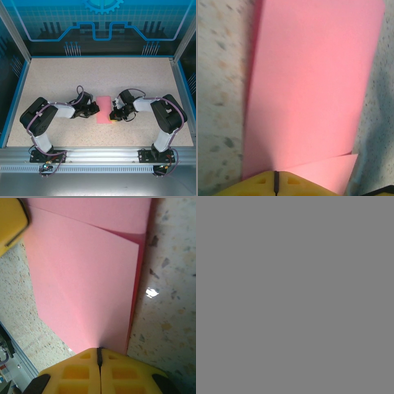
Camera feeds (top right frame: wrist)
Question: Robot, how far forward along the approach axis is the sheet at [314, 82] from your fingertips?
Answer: 3.3 cm

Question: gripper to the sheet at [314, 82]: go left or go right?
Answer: right

